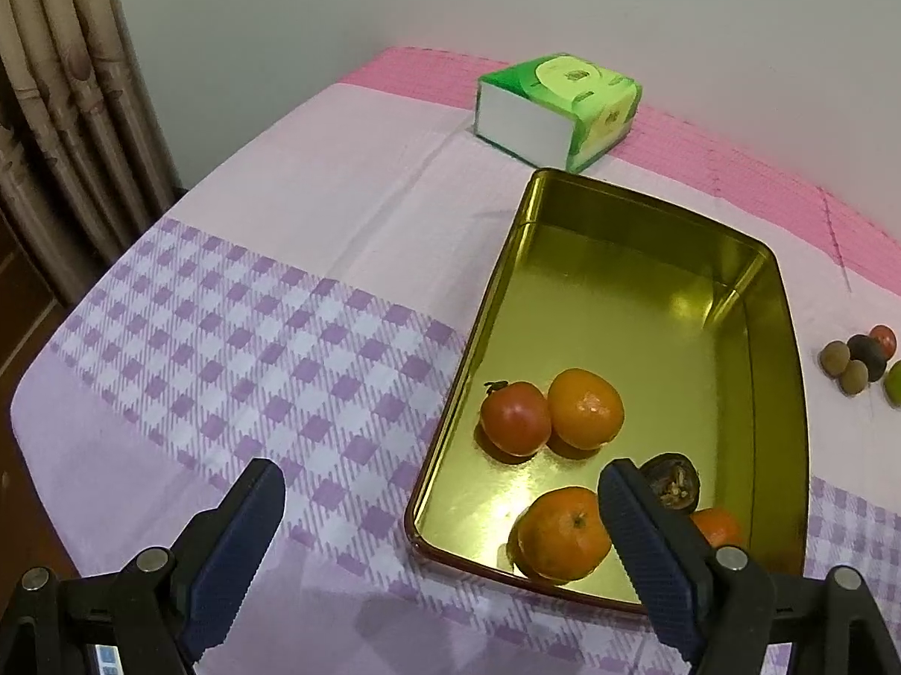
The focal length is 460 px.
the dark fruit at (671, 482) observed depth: 0.189 m.
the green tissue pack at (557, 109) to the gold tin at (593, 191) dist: 0.086 m.
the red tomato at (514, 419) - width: 0.035 m.
